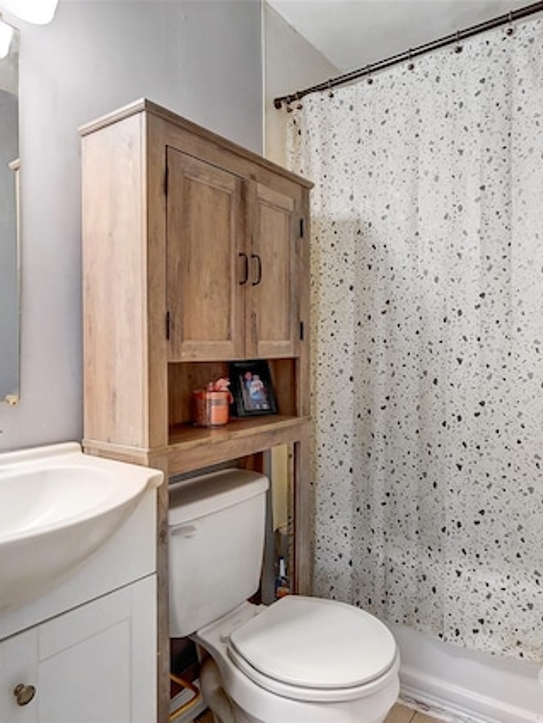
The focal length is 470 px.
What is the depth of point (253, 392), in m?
1.702
